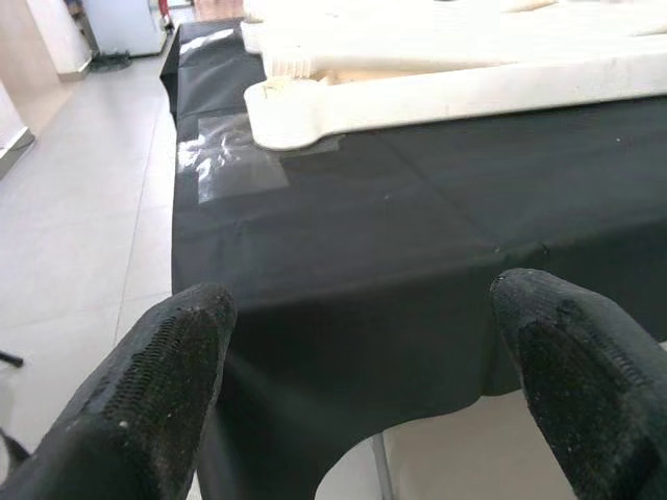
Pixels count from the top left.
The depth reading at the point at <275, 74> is 14.6 inches.
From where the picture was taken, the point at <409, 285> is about 9.1 inches away.
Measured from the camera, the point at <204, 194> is 12.1 inches away.
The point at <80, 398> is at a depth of 2.4 inches.
